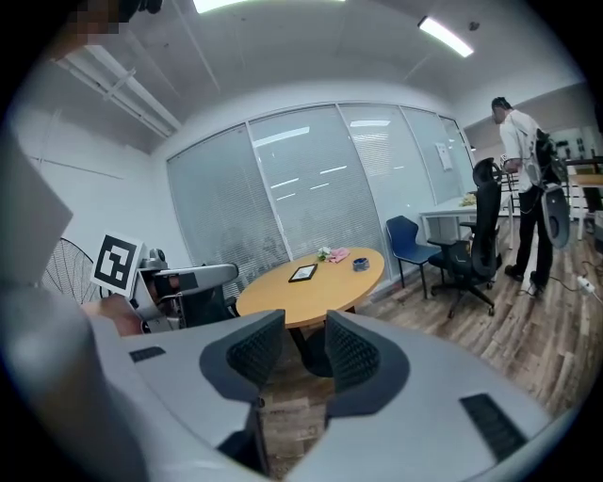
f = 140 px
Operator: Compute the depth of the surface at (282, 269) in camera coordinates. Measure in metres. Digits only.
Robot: 1.2
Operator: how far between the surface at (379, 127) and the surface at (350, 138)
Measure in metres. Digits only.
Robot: 0.5
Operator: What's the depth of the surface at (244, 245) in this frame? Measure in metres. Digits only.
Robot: 1.4
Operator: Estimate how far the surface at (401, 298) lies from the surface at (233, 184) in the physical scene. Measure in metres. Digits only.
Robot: 2.1
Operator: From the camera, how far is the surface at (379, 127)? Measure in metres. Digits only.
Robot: 1.4
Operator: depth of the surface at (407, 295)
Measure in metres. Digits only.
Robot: 1.3
